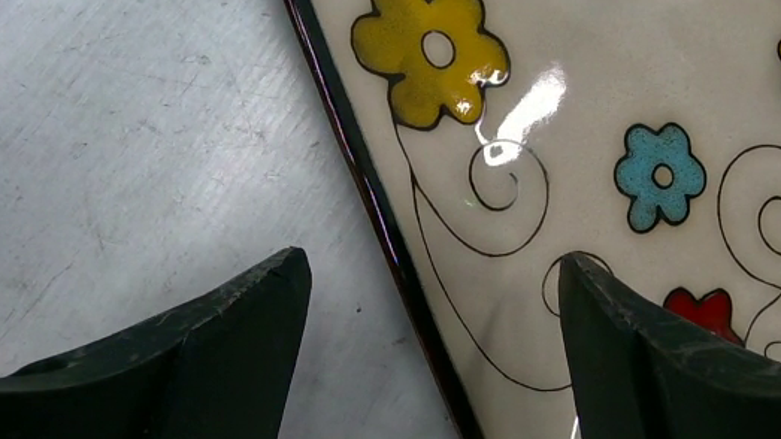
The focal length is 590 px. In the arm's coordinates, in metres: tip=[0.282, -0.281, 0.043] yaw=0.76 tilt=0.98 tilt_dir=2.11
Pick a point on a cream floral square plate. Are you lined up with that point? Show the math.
Cream floral square plate: pixel (630, 51)
Spot straight below the gripper: (418, 263)
Error right in the image: about 0.074 m
Error up in the image: about 0.068 m
Image right, in the arm's axes = (cos(yaw), sin(yaw)) = (cos(0.76), sin(0.76)) = (0.725, 0.689)
Image up, in the arm's axes = (-sin(yaw), cos(yaw)) = (-0.689, 0.725)
Move = error right * image right + error up * image up = 0.074 * (0.725, 0.689) + 0.068 * (-0.689, 0.725) = (0.007, 0.100) m
Goal = tip + move = (0.282, -0.281) + (0.007, 0.100) = (0.289, -0.181) m
Length of the move = sqrt(0.007^2 + 0.100^2) = 0.100 m
Lined up (within 0.02 m)? 0.100 >= 0.02, so no
